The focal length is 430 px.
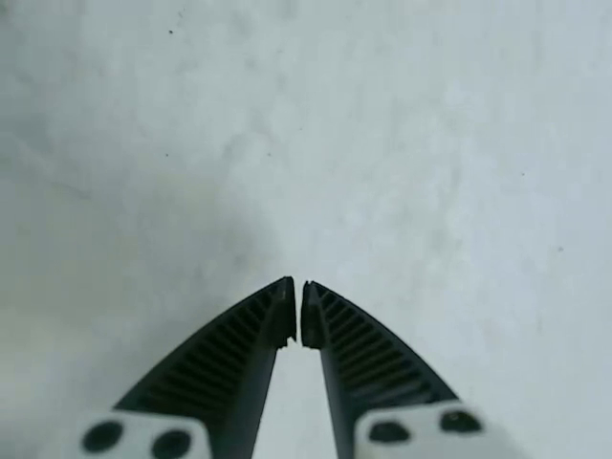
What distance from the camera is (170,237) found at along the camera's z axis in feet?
0.447

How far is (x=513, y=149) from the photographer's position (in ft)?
0.526

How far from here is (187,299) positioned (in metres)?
0.138

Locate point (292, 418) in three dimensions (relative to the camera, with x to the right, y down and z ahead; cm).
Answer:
(-0.8, 6.3, 14.5)

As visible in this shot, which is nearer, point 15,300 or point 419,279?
point 15,300

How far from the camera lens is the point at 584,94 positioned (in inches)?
6.55

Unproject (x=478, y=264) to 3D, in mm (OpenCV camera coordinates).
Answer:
(60, 13, 158)

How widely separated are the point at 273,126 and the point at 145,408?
9.3 centimetres

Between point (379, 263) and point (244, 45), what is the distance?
0.085 meters

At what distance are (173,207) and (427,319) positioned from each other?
9.5 cm

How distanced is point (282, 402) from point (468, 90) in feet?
0.417

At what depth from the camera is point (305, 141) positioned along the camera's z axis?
145 mm

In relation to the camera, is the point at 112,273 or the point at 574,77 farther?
the point at 574,77

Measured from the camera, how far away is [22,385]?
128 millimetres

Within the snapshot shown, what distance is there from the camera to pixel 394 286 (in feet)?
0.498

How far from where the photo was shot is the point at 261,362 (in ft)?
0.338

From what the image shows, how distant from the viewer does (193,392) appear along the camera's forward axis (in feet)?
0.284

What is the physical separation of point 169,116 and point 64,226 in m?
0.046

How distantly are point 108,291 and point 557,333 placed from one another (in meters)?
0.160

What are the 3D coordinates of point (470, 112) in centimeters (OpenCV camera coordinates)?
(5.6, -4.3, 15.7)

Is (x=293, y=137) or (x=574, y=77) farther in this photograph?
(x=574, y=77)
